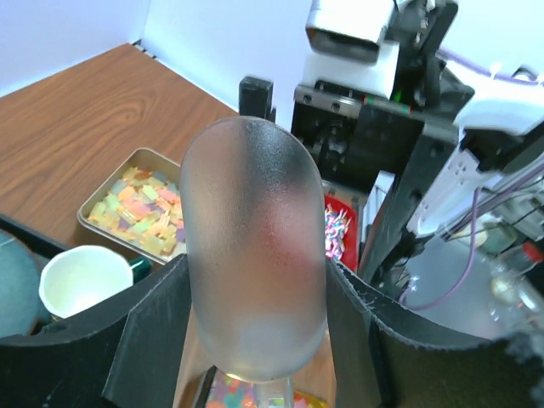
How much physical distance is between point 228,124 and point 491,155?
1.634ft

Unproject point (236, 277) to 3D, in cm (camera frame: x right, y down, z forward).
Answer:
(-1.5, 2.7, 12.5)

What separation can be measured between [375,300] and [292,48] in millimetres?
835

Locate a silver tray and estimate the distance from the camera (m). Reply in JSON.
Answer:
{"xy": [140, 208], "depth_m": 0.536}

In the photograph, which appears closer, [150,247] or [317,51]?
[317,51]

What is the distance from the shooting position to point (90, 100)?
639 mm

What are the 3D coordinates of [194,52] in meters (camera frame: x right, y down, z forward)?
(-0.223, -0.413, 0.881)

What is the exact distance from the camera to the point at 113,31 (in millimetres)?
750

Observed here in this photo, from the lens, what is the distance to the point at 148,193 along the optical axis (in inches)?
22.09

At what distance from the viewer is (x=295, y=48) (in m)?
0.814

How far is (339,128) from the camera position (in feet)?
0.780

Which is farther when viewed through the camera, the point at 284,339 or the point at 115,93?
the point at 115,93

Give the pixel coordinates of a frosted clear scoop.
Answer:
[253,246]

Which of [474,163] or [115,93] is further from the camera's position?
[115,93]

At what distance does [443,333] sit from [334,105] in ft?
0.609

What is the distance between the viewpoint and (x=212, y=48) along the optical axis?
864 mm

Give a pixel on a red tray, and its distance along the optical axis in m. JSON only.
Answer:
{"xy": [337, 234], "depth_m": 0.738}

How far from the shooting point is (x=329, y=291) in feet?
0.421

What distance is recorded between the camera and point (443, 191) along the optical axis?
57.4 cm

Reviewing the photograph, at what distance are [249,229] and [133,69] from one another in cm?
79.7

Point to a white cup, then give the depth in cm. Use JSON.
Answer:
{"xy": [86, 281], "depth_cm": 34.5}
